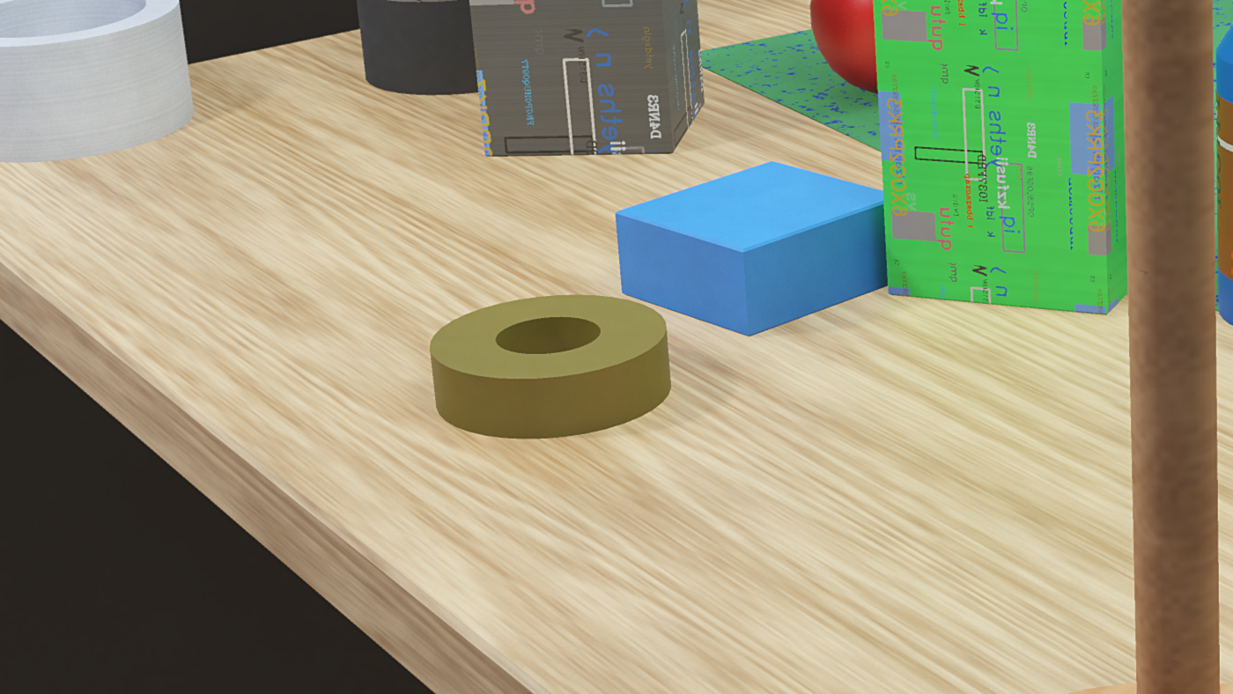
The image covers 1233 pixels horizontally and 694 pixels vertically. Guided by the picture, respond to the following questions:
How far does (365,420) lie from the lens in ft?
2.931

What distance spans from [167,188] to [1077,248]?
386mm

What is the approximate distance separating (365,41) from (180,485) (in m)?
0.341

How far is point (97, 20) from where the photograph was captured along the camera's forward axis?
1258mm

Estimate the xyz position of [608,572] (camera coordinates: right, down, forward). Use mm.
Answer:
(-2, 59, 777)

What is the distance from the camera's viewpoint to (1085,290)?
3.032 feet

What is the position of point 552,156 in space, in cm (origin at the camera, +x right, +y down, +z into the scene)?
(-2.5, -7.3, 113.7)

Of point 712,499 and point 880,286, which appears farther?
point 880,286

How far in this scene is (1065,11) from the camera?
895 millimetres

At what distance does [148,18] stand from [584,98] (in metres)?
0.194

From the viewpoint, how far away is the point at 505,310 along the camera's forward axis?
0.919 meters

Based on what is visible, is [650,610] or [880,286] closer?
[650,610]

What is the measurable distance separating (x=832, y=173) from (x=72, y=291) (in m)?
0.279

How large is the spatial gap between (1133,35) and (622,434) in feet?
1.097

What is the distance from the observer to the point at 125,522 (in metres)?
1.495

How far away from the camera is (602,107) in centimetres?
112.6

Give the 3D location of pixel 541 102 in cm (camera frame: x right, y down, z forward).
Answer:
(-2.9, -9.3, 113.0)

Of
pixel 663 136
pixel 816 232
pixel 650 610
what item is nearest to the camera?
pixel 650 610

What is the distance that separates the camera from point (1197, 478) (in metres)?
0.585

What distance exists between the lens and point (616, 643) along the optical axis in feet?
2.419

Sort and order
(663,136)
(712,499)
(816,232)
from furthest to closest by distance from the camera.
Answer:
1. (663,136)
2. (816,232)
3. (712,499)

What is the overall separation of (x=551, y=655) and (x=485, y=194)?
0.390 m
